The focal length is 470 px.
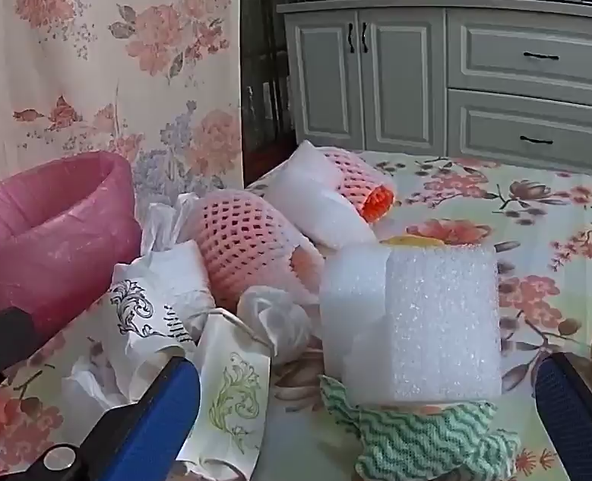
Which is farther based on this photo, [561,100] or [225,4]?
[561,100]

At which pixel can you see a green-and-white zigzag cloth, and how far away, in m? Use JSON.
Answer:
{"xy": [427, 444], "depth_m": 0.192}

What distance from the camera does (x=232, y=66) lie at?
0.800 meters

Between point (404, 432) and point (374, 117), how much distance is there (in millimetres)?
1881

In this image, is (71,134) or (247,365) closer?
(247,365)

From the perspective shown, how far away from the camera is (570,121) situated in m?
1.450

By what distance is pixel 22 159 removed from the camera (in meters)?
0.543

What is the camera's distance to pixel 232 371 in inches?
9.76

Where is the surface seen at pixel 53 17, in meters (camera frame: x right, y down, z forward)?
(-0.327, -0.283, 0.503)

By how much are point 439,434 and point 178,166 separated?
660 millimetres

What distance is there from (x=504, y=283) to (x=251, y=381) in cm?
20.5

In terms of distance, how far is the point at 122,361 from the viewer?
0.237 m

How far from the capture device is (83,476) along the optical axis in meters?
0.073

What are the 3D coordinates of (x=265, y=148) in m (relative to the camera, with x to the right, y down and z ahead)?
(-0.160, -0.465, 2.357)

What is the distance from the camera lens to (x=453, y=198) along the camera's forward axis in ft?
1.509

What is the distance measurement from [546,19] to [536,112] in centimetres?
35.7

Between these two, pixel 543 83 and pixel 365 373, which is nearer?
pixel 365 373

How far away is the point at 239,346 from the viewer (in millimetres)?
257

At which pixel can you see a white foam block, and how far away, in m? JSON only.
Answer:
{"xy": [427, 323], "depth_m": 0.181}
